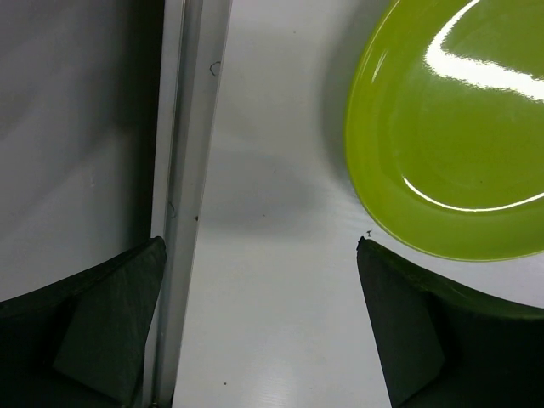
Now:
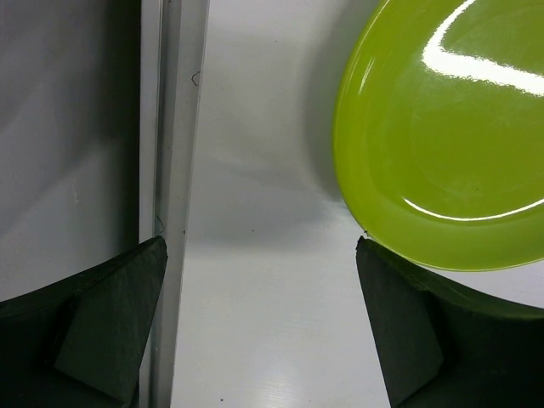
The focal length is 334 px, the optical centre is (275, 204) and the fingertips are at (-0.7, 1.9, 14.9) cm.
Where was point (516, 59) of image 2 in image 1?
[521, 57]
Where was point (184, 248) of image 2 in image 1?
[195, 234]
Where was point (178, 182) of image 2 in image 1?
[193, 169]
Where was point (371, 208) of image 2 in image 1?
[379, 196]
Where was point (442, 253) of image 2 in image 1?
[446, 243]
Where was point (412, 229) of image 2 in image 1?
[418, 218]
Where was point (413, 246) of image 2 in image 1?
[419, 234]
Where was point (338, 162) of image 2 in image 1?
[350, 150]
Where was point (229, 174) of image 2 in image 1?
[244, 161]
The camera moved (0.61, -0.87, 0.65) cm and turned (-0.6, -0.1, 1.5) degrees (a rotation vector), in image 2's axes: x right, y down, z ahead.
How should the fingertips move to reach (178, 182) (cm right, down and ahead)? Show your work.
In image 1: (193, 169)
Lens distortion: small
Without the rotation = (193, 169) rotated by (0.6, 0.1, -1.5) degrees = (193, 168)
Disparity in x = 193 − 178 = 15 px
Pixels from centre = 193 − 275 = -82 px
Depth = (focal length × move right − pixels from centre × move ahead) / disparity = (334 × 0.61 − (-82) × 0.65) / 15 = (203.74 − (-53.3)) / 15 = 257.04 / 15 = 17.1 cm
Right of the camera = (x − centre x) × depth / focal length = (178 − 275) × 17.1 / 334 = -5.0 cm
Down from the camera = (y − centre y) × depth / focal length = (182 − 204) × 17.1 / 334 = -1.1 cm
From the fingertips = (right, down, depth) − fingertips = (-5.0, -1.1, 17.1) − (-0.7, 1.9, 14.9) = (-4.3, -3.0, 2.2) cm
Between the fingers? no
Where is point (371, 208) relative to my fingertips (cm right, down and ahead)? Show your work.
In image 1: (379, 196)
Lens distortion: small
Without the rotation = (379, 196) rotated by (0.6, 0.1, -1.5) degrees = (379, 190)
Disparity in y = 190 − 208 = -18 px
Pixels from centre = 190 − 204 = -14 px
Depth = (focal length × move down − pixels from centre × move ahead) / disparity = (334 × (-0.87) − (-14) × 0.65) / (-18) = (-290.58 − (-9.1)) / (-18) = -281.48 / (-18) = 15.6 cm
Right of the camera = (x − centre x) × depth / focal length = (371 − 275) × 15.6 / 334 = 4.5 cm
Down from the camera = (y − centre y) × depth / focal length = (208 − 204) × 15.6 / 334 = 0.2 cm
From the fingertips = (right, down, depth) − fingertips = (4.5, 0.2, 15.6) − (-0.7, 1.9, 14.9) = (5.2, -1.7, 0.7) cm
Between the fingers? no
